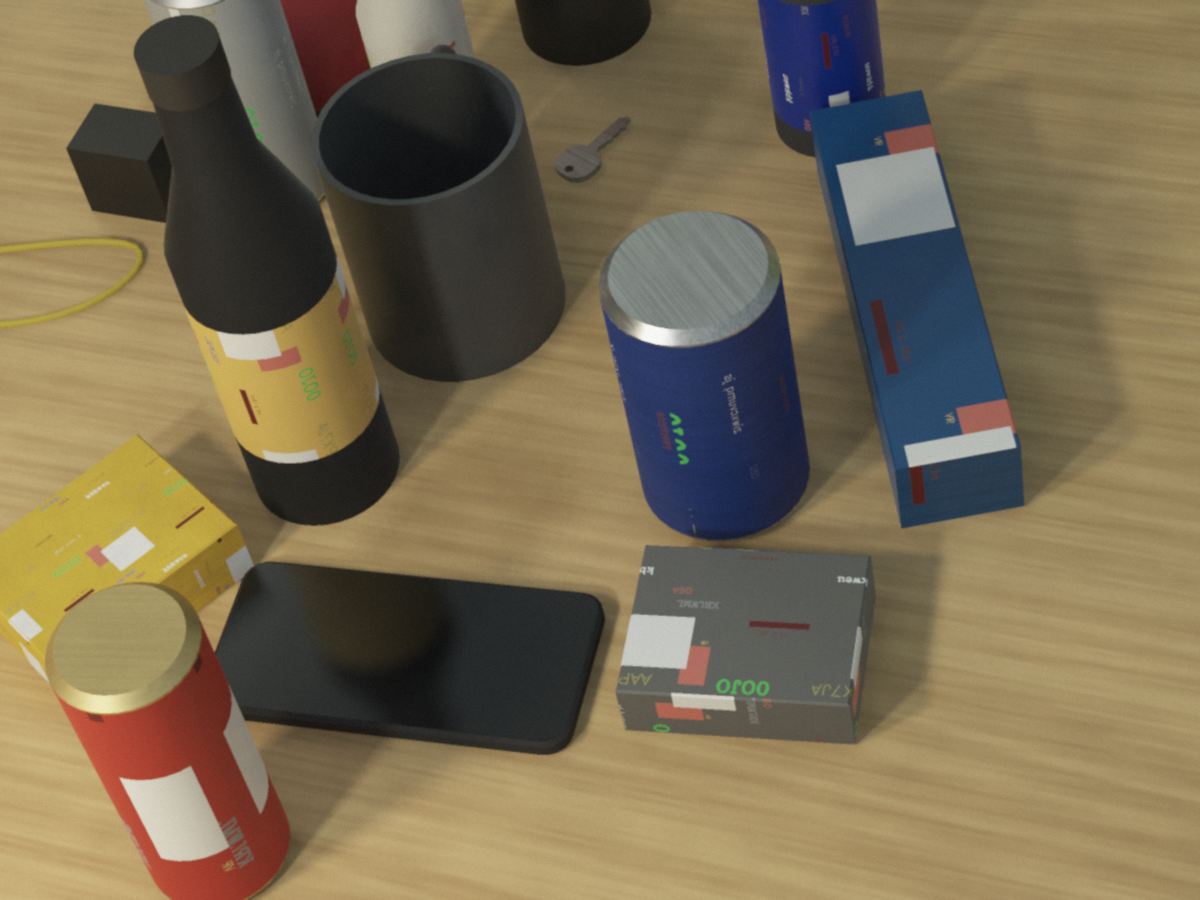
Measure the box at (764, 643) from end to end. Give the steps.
Real size ≈ 8.8 cm
Opposite edges: (627, 635), (867, 650)
Size in pixels = √((867 - 627)² + (650 - 635)²) = 240 px
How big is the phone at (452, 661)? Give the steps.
Real size ≈ 14.7 cm
Opposite edges: (221, 636), (589, 676)
Size in pixels = √((589 - 221)² + (676 - 636)²) = 370 px
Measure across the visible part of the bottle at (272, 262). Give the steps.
Real size ≈ 5.9 cm
Opposite edges: (179, 294), (332, 243)
Size in pixels = √((332 - 179)² + (294 - 243)²) = 161 px
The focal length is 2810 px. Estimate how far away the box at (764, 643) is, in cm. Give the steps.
Distance from the camera = focal length · real size / size in pixels = 2810 · 8.8 / 240 = 103.0 cm
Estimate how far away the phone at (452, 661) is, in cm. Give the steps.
Distance from the camera = focal length · real size / size in pixels = 2810 · 14.7 / 370 = 111.6 cm
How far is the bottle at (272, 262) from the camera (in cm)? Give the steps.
Distance from the camera = focal length · real size / size in pixels = 2810 · 5.9 / 161 = 103.0 cm
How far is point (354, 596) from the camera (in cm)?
108.2
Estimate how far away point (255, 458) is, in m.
1.096
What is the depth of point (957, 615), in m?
1.044
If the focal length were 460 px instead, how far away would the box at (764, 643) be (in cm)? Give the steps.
Distance from the camera = focal length · real size / size in pixels = 460 · 8.8 / 240 = 16.9 cm
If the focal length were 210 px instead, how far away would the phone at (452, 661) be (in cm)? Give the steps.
Distance from the camera = focal length · real size / size in pixels = 210 · 14.7 / 370 = 8.3 cm
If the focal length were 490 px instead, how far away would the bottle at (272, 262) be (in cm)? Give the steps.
Distance from the camera = focal length · real size / size in pixels = 490 · 5.9 / 161 = 18.0 cm
